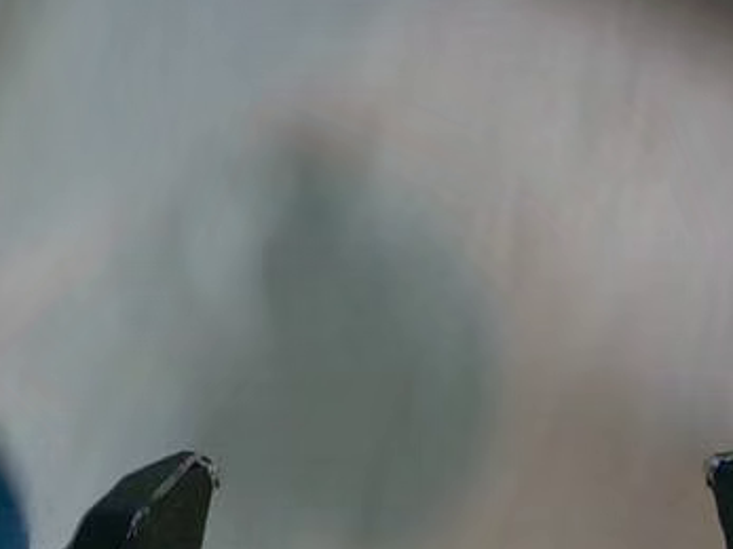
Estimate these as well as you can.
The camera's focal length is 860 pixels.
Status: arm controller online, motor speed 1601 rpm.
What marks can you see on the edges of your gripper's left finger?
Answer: There are pale scuffs or worn patches along the edges and tip of the left finger.
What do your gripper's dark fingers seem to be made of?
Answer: They look like a hard material, perhaps painted metal or plastic, but I can't be certain which.
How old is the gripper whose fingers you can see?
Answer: I can't tell the gripper's age from this photo.
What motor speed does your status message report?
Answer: The status message reports a motor speed of 1601 rpm.
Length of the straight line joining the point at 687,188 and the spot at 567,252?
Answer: roughly 81 mm
